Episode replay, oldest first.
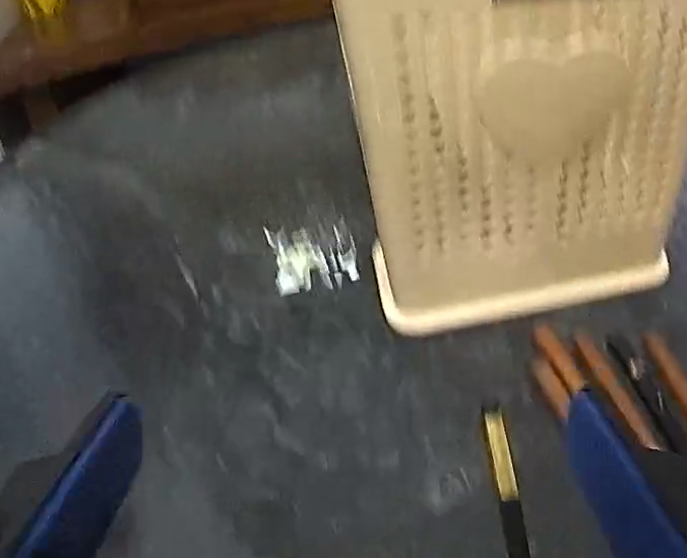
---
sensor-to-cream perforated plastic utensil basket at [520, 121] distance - 7.9in
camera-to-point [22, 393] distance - 10.5in
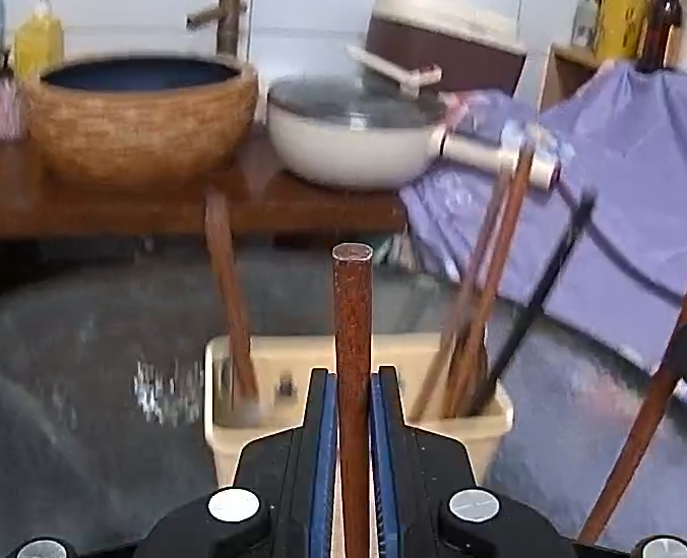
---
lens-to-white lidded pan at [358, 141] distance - 33.6in
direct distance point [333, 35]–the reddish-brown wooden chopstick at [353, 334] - 47.1in
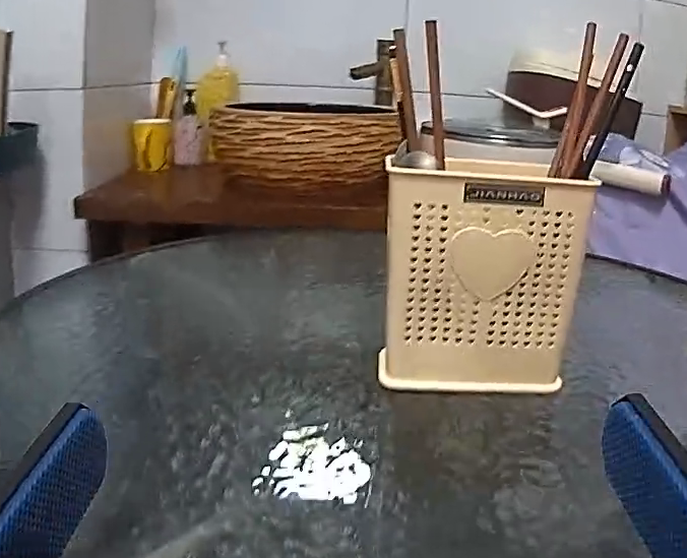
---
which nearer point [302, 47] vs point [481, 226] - point [481, 226]
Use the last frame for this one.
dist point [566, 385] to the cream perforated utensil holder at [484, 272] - 4.8in
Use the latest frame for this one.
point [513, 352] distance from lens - 16.7in
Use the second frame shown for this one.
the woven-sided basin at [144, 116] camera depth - 30.9in
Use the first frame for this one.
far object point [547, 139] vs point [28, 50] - point [28, 50]
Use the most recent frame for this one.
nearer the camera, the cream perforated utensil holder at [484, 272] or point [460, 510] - point [460, 510]
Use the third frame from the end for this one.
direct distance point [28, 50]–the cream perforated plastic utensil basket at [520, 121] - 31.5in
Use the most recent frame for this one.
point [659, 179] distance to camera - 35.6in
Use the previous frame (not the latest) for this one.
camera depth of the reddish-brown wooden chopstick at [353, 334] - 4.7in
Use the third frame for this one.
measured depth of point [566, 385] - 17.6in
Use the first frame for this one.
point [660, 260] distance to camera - 10.2in
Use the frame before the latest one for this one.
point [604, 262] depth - 33.2in
